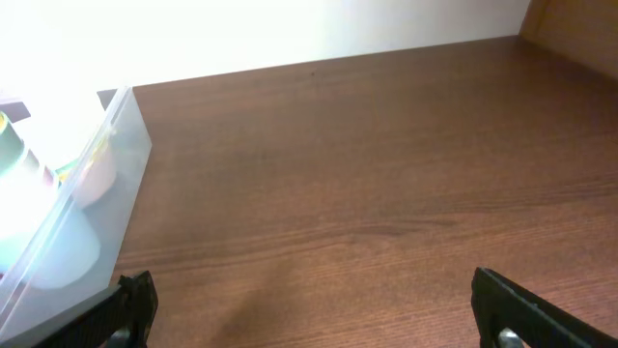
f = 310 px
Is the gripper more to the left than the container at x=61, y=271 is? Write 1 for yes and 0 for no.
0

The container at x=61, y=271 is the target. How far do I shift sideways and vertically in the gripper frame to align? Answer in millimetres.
Shift 167 mm left and 77 mm down.

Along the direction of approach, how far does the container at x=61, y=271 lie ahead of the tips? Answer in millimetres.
Close to 91 mm.

